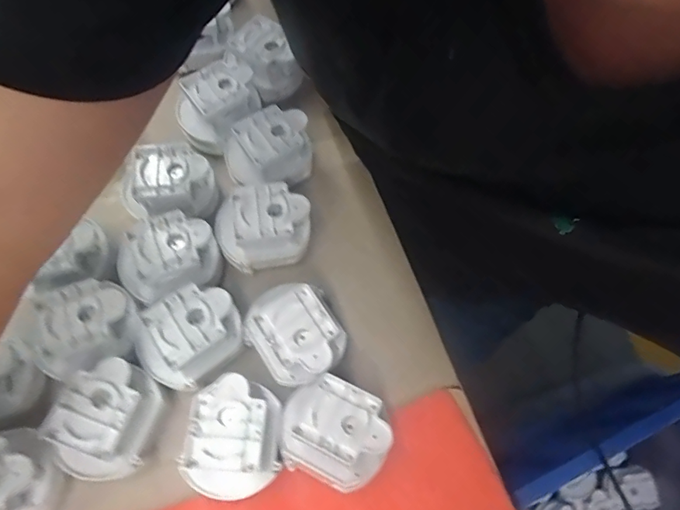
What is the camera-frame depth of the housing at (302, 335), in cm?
32.4
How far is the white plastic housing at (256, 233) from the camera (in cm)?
35.8
